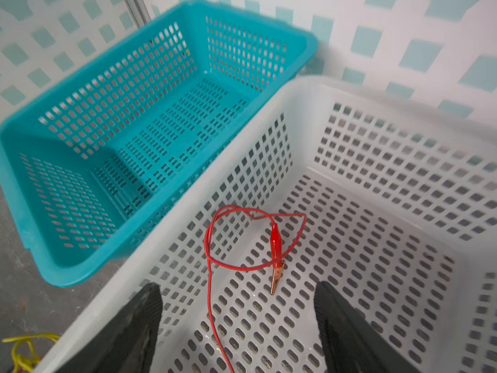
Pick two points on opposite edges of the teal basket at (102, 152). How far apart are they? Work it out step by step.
True span: about 35.3 cm
Edges: (15, 222), (296, 29)
Span in pixels = sqrt((296 - 15)^2 + (222 - 29)^2) = 341 px
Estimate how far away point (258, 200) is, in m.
0.239
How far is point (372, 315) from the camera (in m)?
0.196
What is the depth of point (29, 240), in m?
0.176
